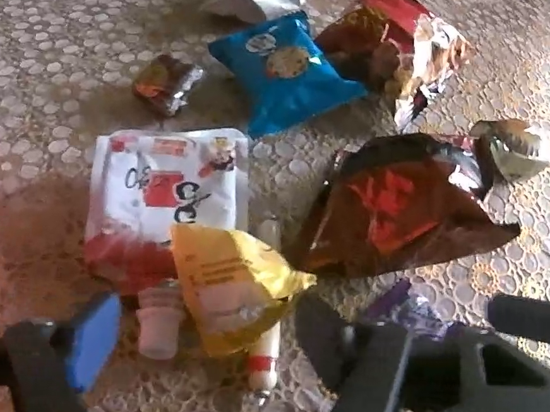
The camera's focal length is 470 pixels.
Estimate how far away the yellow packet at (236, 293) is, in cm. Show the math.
True size ~ 4.9 cm
Opposite edges: (172, 236), (273, 326)
Size in pixels = sqrt((273 - 172)**2 + (326 - 236)**2) = 135 px
Depth = focal length * true size / size in pixels = 470 * 4.9 / 135 = 17.1 cm
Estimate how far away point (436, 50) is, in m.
0.269
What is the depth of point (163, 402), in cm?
17.7
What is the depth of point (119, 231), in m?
0.196
